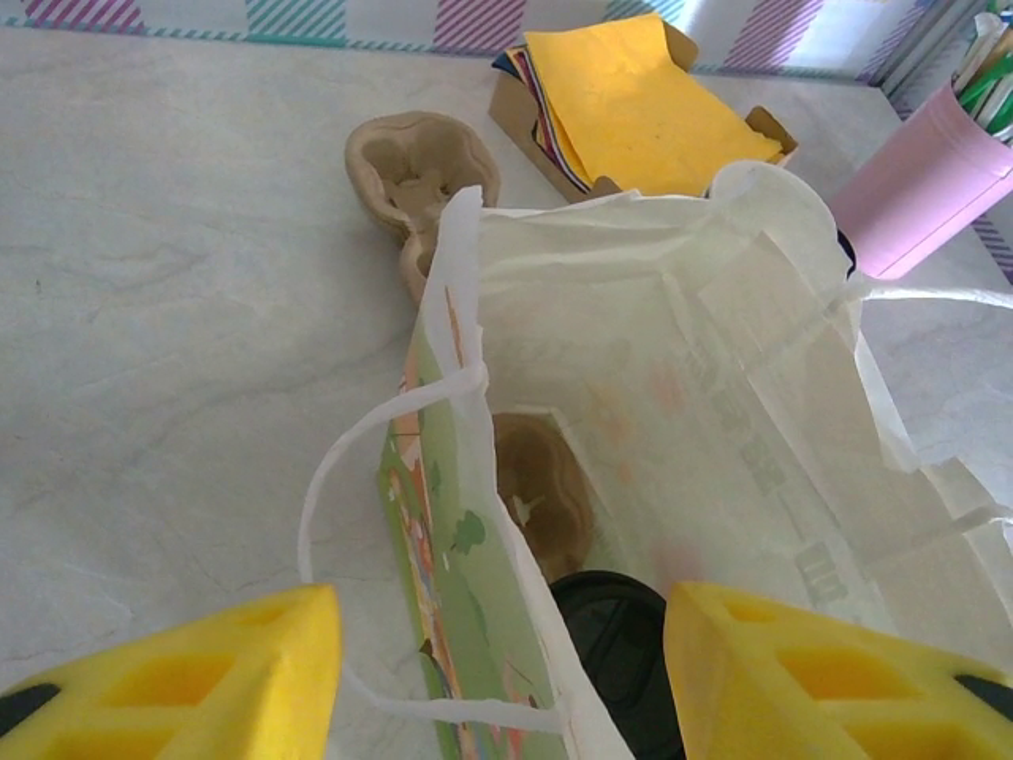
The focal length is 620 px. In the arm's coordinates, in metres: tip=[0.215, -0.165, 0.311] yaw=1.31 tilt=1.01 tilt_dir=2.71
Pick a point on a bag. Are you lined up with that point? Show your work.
Bag: pixel (684, 333)
Going straight down, the gripper lands at: (363, 709)
Offset right in the picture: about 0.108 m
Offset up in the picture: about 0.137 m
Picture right, in the arm's axes = (cos(yaw), sin(yaw)) = (cos(1.31), sin(1.31)) = (0.258, 0.966)
Picture up, in the arm's axes = (-sin(yaw), cos(yaw)) = (-0.966, 0.258)
Move = offset right * picture right + offset up * picture up = 0.108 * (0.258, 0.966) + 0.137 * (-0.966, 0.258) = (-0.104, 0.140) m
Target = tip + move = (0.215, -0.165) + (-0.104, 0.140) = (0.111, -0.025) m
Distance to move = sqrt((-0.104)^2 + 0.140^2) = 0.174 m
Lined up (within 0.02 m)? 0.174 >= 0.02, so no
